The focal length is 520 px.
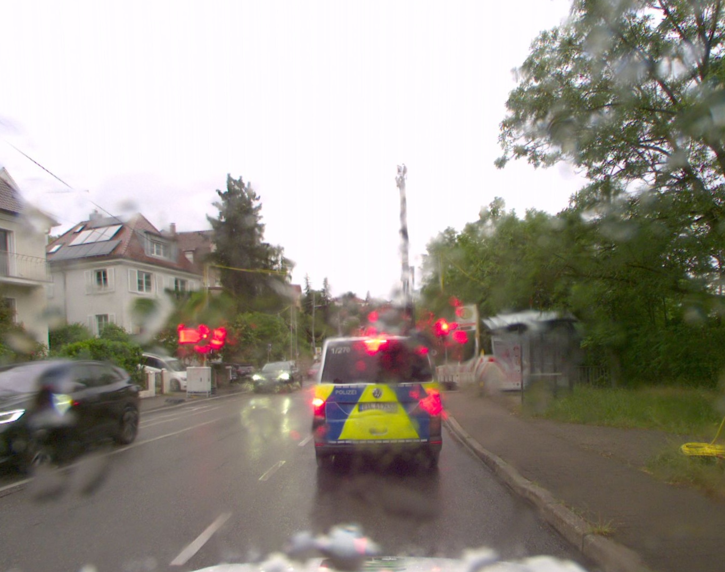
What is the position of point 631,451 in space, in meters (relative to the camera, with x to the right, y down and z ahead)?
(4.05, 2.48, 7.57)

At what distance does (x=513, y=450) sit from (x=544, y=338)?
1171cm

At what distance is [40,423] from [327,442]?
417 centimetres

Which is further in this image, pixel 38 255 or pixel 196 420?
pixel 38 255

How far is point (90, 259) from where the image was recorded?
3502cm

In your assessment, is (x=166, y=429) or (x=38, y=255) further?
(x=38, y=255)

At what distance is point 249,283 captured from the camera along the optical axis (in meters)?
49.5

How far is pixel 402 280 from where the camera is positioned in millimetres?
59008

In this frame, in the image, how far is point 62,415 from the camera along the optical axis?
25.8 feet

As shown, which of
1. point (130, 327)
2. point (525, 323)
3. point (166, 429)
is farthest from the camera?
point (130, 327)

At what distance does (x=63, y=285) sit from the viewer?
36086mm

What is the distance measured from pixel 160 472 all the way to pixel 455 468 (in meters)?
4.23

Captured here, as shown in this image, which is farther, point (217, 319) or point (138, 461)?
point (217, 319)

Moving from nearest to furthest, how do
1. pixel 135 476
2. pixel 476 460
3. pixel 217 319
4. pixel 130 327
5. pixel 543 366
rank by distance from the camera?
pixel 135 476 → pixel 476 460 → pixel 543 366 → pixel 217 319 → pixel 130 327

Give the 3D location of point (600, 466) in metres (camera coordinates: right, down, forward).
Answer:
(3.02, 2.28, 6.35)

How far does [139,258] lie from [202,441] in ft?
95.3

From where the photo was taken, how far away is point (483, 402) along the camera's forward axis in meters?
16.4

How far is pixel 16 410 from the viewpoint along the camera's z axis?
7068 mm

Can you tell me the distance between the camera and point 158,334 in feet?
107

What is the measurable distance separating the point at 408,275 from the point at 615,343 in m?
41.8

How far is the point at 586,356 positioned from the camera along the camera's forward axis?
72.1 ft

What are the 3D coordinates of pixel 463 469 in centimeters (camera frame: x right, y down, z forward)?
(143, 256, 702)

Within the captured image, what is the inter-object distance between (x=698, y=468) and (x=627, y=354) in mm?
13871
